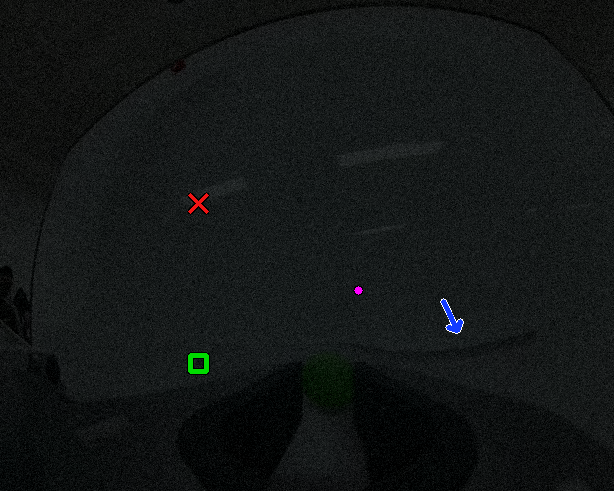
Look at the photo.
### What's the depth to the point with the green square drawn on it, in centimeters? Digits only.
12.7

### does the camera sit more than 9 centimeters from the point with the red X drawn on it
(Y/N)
Y

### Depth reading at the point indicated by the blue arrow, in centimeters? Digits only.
9.5

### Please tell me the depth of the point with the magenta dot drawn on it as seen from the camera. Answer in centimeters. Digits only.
11.5

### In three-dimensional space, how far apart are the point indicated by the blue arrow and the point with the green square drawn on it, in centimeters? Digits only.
17.0

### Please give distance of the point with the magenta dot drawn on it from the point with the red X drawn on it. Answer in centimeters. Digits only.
14.3

